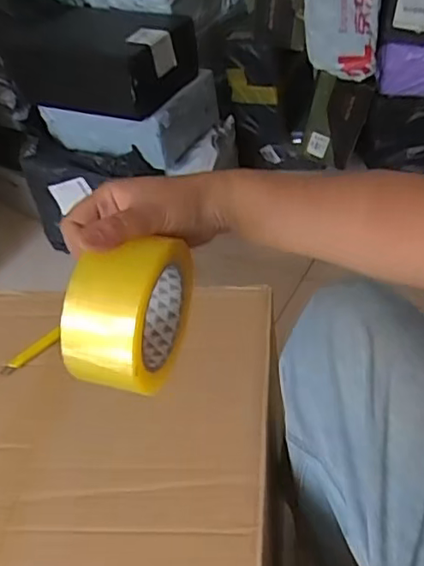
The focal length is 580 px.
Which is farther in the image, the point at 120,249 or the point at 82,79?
the point at 82,79

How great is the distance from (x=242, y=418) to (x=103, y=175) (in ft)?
2.635

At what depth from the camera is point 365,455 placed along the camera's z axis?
48.7 cm

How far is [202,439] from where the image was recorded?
647 millimetres

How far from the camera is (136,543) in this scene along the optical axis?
22.39 inches

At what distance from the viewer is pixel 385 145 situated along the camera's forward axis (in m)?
1.505

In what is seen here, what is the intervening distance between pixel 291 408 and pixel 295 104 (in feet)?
3.623

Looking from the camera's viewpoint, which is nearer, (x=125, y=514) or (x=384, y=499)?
(x=384, y=499)

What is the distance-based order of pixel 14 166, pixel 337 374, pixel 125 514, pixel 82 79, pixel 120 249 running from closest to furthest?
pixel 120 249 < pixel 337 374 < pixel 125 514 < pixel 82 79 < pixel 14 166

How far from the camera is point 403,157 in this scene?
1.544 m

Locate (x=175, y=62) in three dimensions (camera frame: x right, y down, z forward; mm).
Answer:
(-76, -473, 1279)

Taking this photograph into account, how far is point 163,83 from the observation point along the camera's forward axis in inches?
49.85

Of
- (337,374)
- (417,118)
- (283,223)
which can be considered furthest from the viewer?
(417,118)

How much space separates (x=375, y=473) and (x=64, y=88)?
112.2cm

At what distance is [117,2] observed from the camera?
56.08 inches

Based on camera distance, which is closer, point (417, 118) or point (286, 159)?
point (417, 118)

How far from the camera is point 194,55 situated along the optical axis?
1334 millimetres

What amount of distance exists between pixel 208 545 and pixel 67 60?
104.0 centimetres

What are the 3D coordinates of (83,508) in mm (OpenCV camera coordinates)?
(-133, 236, 606)

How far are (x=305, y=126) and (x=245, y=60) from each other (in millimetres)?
228

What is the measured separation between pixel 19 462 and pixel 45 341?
173 millimetres

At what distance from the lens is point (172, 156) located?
4.443 ft

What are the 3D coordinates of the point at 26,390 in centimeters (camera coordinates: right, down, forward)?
(-22.5, 13.2, 72.5)
